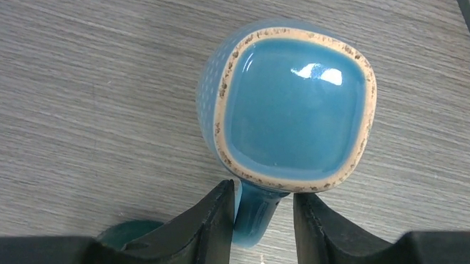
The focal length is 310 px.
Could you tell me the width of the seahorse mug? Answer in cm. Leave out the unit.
5.5

